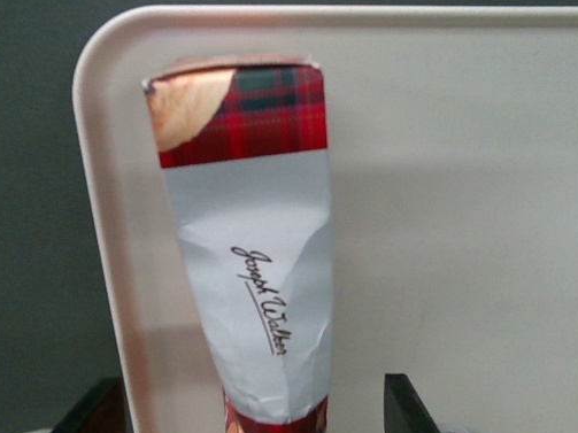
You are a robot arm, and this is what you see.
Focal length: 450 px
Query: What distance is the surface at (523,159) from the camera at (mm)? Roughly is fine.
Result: 193 millimetres.
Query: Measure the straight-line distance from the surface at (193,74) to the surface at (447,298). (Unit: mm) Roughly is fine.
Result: 166 millimetres.
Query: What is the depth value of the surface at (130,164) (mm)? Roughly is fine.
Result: 176 millimetres.
